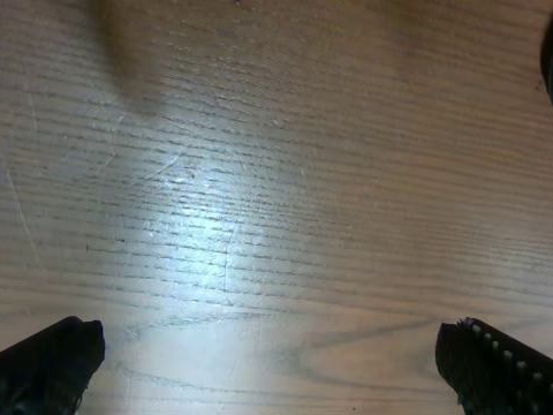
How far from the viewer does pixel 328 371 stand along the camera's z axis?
248 mm

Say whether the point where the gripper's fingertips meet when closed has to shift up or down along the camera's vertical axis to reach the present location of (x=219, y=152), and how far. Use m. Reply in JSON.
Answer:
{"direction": "up", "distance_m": 0.056}

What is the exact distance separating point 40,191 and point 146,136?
0.05 metres

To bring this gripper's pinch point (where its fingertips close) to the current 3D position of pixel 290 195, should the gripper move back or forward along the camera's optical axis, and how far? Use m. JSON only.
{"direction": "forward", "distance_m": 0.074}

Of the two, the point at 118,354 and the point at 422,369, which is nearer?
the point at 118,354

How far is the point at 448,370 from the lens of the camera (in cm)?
10.1

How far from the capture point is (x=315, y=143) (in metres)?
0.16

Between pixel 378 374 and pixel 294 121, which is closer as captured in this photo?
pixel 294 121

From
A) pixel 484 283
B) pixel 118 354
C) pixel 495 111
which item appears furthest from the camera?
pixel 484 283

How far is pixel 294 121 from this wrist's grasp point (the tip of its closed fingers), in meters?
0.09

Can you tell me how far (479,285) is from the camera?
0.746 ft

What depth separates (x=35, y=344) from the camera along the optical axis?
7.6 centimetres

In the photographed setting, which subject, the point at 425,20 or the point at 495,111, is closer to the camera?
the point at 425,20

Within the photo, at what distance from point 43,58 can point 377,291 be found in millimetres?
189

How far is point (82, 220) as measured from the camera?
157mm

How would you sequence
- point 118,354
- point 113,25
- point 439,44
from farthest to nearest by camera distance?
point 118,354, point 439,44, point 113,25

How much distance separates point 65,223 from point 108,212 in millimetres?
19

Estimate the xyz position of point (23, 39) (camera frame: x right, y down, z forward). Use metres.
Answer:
(-0.082, -0.054, 0.119)

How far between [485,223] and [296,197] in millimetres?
107

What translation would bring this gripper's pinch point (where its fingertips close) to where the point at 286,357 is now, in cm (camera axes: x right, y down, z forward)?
(0.8, 6.0, 13.7)

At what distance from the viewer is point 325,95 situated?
147 mm

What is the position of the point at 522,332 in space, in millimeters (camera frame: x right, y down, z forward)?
(174, 88, 264)

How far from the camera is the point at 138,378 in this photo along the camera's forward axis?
0.719ft

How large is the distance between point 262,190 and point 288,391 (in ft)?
0.52

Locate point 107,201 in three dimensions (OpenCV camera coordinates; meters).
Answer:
(-0.070, -0.003, 0.155)

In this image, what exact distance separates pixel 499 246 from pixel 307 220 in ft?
0.39

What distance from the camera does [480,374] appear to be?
0.282ft
